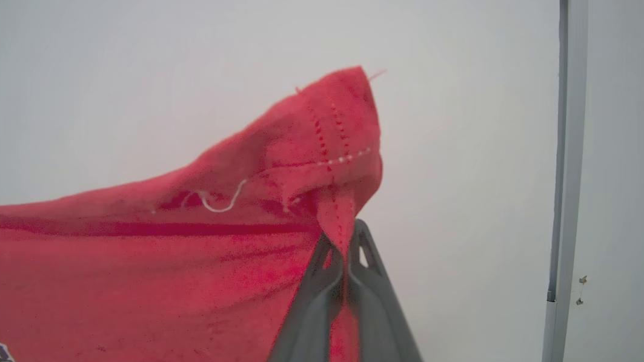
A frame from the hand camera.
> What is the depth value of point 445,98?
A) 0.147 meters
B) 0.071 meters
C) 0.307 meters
C
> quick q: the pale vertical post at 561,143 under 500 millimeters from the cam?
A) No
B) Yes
B
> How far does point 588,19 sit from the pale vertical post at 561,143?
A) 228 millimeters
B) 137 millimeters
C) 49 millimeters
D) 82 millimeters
B
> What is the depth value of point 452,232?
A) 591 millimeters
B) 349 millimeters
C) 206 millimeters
B
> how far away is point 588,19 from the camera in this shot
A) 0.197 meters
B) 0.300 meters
B
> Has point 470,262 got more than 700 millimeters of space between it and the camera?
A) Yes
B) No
B
